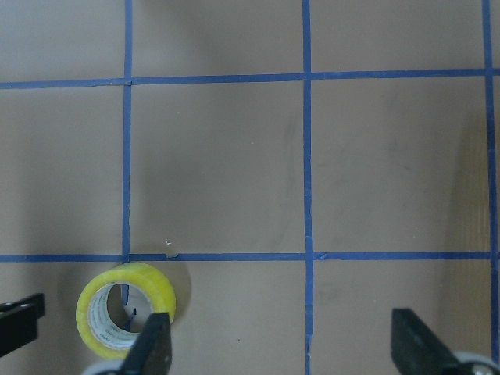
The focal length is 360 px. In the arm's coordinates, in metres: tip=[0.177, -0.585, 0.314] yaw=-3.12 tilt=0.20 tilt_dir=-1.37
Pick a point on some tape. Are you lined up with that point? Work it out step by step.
Tape: pixel (110, 341)
Where the gripper would land: (272, 254)
Gap right in the image ≈ -0.200 m
Gap up in the image ≈ -0.099 m
Image right, in the arm's axes = (cos(yaw), sin(yaw)) = (cos(-3.12), sin(-3.12)) = (-1.000, -0.022)
Image up, in the arm's axes = (-sin(yaw), cos(yaw)) = (0.022, -1.000)
Move = gap right × image right + gap up × image up = -0.200 × (-1.000, -0.022) + (-0.099) × (0.022, -1.000) = (0.198, 0.103) m
Target = tip + move = (0.177, -0.585) + (0.198, 0.103) = (0.375, -0.482) m
Length of the move = √(0.198² + 0.103²) = 0.223 m
Lined up (within 0.02 m)? 0.223 ≥ 0.02, so no
